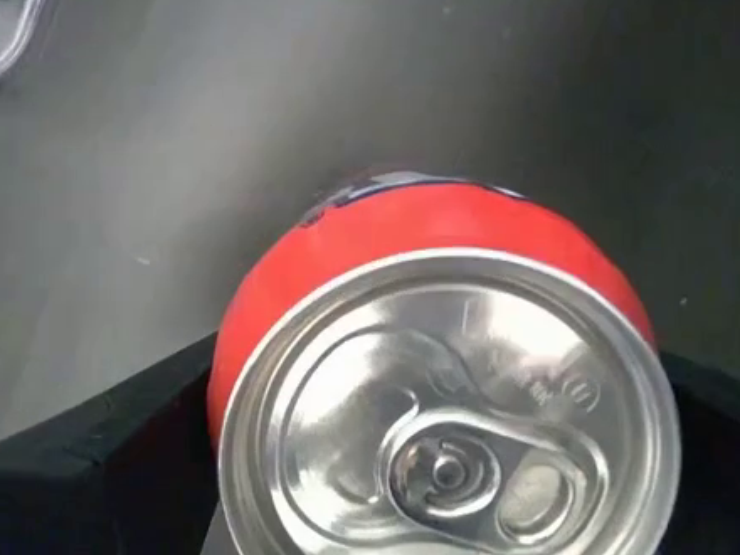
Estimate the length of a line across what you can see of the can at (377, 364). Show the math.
Real size: about 6.0 cm
Opposite edges: (214, 365), (658, 363)
Size in pixels = sqrt((658 - 214)^2 + (365 - 363)^2) = 444 px
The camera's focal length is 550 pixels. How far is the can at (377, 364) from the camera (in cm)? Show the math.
Depth = focal length * real size / size in pixels = 550 * 6.0 / 444 = 7.4 cm
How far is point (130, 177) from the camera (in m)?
0.187
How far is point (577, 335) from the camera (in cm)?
7.2
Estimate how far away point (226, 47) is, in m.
0.187
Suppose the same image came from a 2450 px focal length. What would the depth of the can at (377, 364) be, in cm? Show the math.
Depth = focal length * real size / size in pixels = 2450 * 6.0 / 444 = 33.1 cm
